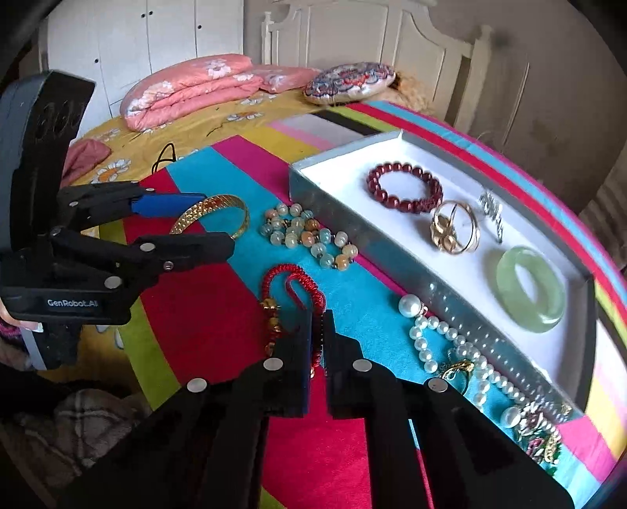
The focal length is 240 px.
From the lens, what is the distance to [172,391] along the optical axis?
102mm

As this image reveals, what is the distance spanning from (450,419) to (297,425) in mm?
77

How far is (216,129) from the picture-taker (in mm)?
696

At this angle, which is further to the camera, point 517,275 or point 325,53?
point 325,53

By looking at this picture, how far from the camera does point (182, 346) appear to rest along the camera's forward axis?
12.0 centimetres

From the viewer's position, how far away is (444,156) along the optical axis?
0.747 ft

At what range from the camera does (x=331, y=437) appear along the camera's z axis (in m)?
0.095

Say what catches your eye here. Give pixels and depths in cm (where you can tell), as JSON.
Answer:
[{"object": "tray", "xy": [352, 231], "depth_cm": 15.5}, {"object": "red cord bracelet", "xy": [294, 287]}, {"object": "gold bangle", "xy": [213, 213]}]

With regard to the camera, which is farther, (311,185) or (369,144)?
(369,144)

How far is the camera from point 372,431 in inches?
1.91

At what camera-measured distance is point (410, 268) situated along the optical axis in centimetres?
13.3

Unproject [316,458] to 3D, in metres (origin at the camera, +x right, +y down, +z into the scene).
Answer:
(0.000, 0.097, 0.088)

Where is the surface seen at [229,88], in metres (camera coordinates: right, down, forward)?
(-0.418, -0.828, 0.910)

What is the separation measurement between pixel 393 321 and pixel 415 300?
18 millimetres

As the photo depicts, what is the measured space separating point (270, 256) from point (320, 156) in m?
0.095

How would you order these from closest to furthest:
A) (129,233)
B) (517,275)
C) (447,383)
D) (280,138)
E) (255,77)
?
(447,383) → (517,275) → (129,233) → (280,138) → (255,77)

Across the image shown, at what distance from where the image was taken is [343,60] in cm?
101.3

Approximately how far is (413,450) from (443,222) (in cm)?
16.6
